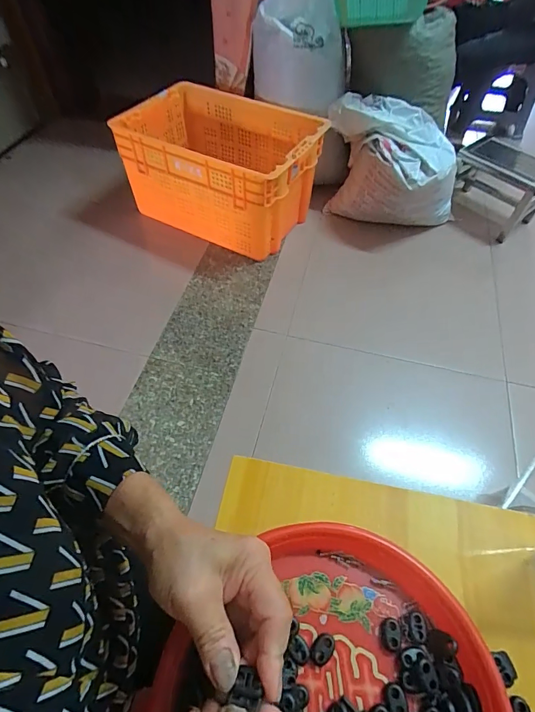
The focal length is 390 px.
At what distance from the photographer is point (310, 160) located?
1249 millimetres

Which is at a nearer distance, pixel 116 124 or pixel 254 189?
pixel 254 189

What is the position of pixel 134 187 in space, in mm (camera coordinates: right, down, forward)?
(-472, -600, 1379)

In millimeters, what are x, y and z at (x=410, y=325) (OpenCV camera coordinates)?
(511, -109, 1392)

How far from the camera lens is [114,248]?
147.6 centimetres

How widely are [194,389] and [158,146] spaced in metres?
0.758

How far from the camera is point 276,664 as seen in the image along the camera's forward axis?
0.219 meters

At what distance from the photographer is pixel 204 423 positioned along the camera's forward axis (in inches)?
37.97

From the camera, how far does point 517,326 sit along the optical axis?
1.306m

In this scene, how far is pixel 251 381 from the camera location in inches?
41.68

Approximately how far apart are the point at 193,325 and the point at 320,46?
41.09 inches

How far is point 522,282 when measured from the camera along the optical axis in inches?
53.51

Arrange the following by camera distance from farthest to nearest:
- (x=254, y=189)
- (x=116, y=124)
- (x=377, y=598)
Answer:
(x=116, y=124), (x=254, y=189), (x=377, y=598)

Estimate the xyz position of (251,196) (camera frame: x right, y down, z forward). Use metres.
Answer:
(-0.048, -0.464, 1.130)

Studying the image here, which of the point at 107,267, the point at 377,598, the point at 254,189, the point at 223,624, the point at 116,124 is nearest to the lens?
the point at 223,624

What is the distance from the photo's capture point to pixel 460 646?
0.289 meters

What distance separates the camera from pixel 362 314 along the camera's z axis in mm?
1412

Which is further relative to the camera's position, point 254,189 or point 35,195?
point 35,195

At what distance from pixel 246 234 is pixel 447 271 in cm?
71.3

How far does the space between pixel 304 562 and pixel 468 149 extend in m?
1.645

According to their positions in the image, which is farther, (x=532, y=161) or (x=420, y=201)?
(x=532, y=161)

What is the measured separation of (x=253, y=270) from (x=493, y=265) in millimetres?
877

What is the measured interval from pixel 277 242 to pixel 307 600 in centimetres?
118.4
